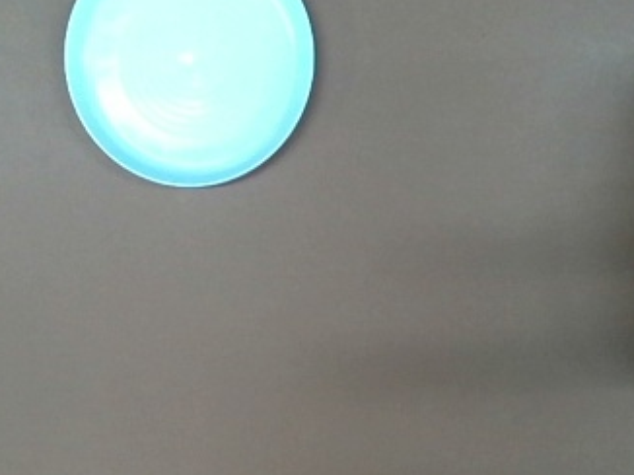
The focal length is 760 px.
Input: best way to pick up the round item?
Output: Grip it by the rim.
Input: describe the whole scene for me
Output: A round, light-blue plate with nothing on it sits on a plain grey-brown surface, cut off by the top edge of the photo. The rest of the surface is bare, with some soft dark shadows toward the right side.
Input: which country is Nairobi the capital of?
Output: Kenya
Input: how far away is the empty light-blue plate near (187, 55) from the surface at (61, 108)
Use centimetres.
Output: 10.6 cm
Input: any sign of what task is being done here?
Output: No task is clearly under way; nothing is being held or moved in view.
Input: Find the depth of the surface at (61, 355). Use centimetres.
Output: 59.7 cm
